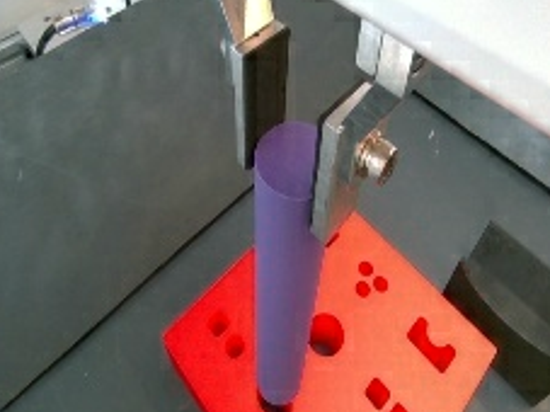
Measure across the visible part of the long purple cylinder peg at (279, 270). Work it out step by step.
True span ≈ 3.0 cm
Edge pixels: (255, 270), (318, 270)
Apparent span = 318 − 255 = 63 px
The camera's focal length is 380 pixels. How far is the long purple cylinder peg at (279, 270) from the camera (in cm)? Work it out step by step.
Depth = focal length × true span ÷ apparent span = 380 × 3.0 ÷ 63 = 18.1 cm
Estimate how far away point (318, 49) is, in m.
0.549
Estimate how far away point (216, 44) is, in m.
0.471
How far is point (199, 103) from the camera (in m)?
0.466
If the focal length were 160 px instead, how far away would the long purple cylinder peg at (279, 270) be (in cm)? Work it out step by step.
Depth = focal length × true span ÷ apparent span = 160 × 3.0 ÷ 63 = 7.6 cm
